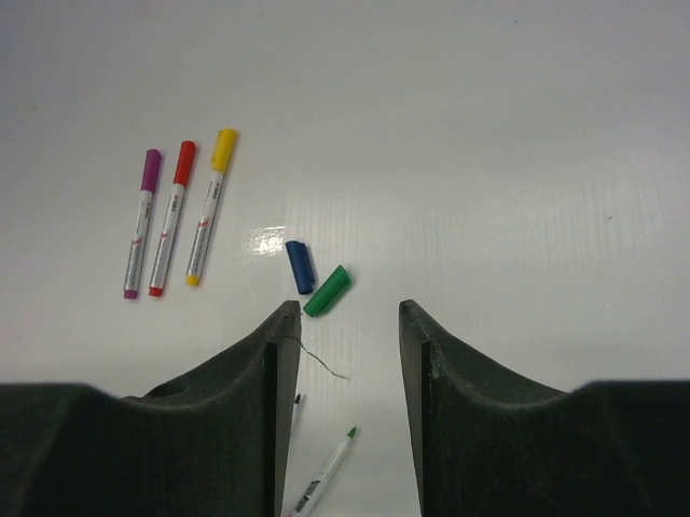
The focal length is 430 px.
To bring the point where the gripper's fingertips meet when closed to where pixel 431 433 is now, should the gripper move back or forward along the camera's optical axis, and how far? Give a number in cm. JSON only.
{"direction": "back", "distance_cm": 6.5}

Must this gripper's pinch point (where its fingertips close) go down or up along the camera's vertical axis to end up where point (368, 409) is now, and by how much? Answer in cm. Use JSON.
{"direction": "down", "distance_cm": 8.0}

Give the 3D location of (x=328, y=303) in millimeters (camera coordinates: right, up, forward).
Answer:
(-17, -28, 301)

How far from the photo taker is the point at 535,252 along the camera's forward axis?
266 mm

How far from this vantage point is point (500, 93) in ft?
0.982

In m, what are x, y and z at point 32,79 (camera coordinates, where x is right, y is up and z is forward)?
(-0.392, 0.227, 0.513)

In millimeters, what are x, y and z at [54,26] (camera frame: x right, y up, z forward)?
(-374, 299, 526)

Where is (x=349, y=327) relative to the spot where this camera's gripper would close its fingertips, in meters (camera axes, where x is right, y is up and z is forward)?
(0.000, -0.029, 0.147)

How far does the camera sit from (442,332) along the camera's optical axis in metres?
0.111

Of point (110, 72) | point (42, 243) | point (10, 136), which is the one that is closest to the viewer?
point (42, 243)

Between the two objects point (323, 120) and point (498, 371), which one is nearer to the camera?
point (498, 371)

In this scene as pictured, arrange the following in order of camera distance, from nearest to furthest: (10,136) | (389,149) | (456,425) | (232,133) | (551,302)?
1. (456,425)
2. (551,302)
3. (389,149)
4. (232,133)
5. (10,136)

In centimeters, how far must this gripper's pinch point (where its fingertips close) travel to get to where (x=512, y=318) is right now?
15.1

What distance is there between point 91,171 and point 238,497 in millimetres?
459

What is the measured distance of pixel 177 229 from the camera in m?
0.373

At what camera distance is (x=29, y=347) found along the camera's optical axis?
403 mm

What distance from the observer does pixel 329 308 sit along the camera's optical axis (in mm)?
305

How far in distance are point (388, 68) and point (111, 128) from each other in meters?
0.299

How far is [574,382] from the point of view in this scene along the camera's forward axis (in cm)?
24.1

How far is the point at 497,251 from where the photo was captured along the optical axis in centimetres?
27.4

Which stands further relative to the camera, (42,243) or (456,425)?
(42,243)

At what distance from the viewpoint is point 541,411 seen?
0.042 metres

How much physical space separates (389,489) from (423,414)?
20.0 centimetres

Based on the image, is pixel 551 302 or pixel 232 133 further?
pixel 232 133

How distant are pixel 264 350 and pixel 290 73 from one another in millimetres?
334

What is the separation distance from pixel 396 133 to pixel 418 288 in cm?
12.1

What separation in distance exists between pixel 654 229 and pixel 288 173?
0.257m
